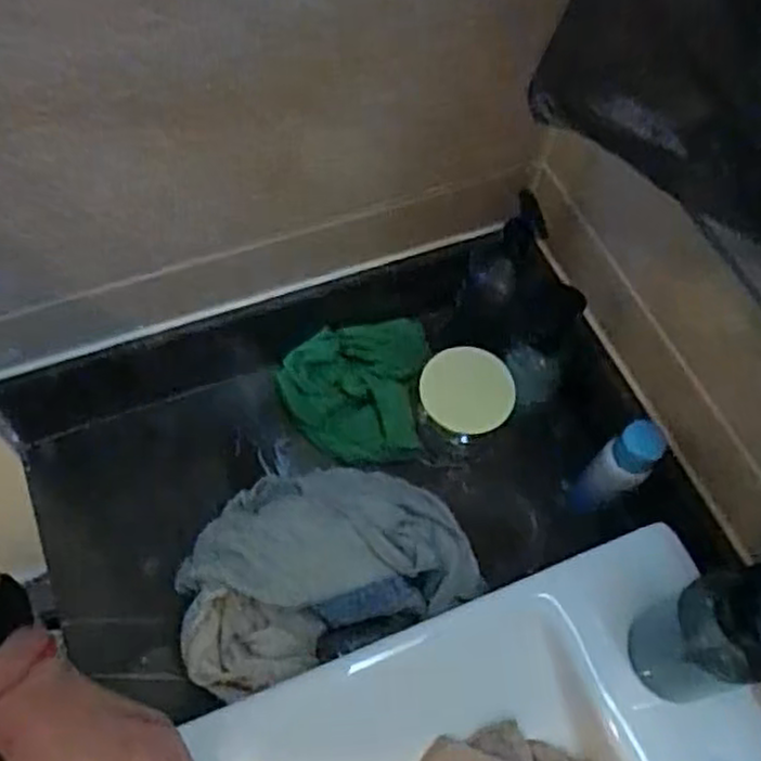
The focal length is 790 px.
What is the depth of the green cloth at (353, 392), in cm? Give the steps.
Edges: (275, 373), (420, 373)
Physical size ≈ 14.1 cm
Size in pixels = 420 − 275 = 145 px
Distance from the camera = focal length × physical size ÷ size in pixels = 790 × 14.1 ÷ 145 = 76.8 cm
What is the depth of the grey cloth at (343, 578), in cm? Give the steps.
Edges: (181, 656), (465, 533)
Physical size ≈ 25.9 cm
Size in pixels = √((465 − 181)² + (656 − 533)²) = 309 px
Distance from the camera = focal length × physical size ÷ size in pixels = 790 × 25.9 ÷ 309 = 66.2 cm
